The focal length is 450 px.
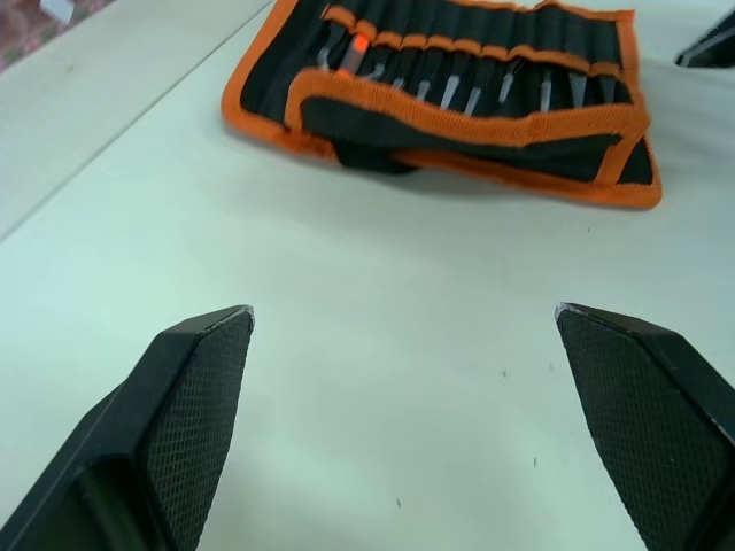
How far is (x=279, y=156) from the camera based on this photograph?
0.218 meters

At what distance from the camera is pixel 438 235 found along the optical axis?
0.189 m

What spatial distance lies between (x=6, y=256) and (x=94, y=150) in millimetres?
68

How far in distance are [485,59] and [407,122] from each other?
99 mm

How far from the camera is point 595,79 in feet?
0.787

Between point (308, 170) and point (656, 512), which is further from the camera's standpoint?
point (308, 170)

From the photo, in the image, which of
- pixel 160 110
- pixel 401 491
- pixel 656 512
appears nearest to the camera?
pixel 656 512

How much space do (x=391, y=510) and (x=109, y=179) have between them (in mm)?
191

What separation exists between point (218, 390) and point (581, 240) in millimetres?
161

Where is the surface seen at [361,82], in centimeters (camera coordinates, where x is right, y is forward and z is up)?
(-0.3, 18.7, 8.0)

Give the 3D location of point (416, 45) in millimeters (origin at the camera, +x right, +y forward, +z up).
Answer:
(28, 256, 131)

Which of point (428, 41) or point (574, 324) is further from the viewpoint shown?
point (428, 41)

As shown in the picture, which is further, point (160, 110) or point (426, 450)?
point (160, 110)

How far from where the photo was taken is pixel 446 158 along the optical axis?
207 mm

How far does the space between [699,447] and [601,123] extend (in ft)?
0.517

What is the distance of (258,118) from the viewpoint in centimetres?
22.3

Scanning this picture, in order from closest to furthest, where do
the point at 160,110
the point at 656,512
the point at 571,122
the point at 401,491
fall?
the point at 656,512 < the point at 401,491 < the point at 571,122 < the point at 160,110

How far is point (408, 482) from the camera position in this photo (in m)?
0.132

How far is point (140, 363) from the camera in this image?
0.067m

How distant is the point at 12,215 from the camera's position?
0.656 ft

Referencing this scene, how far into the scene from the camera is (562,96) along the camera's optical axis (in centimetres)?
23.0

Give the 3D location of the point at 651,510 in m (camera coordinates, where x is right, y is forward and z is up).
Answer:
(0.045, 0.070, -0.037)

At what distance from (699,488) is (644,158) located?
187mm
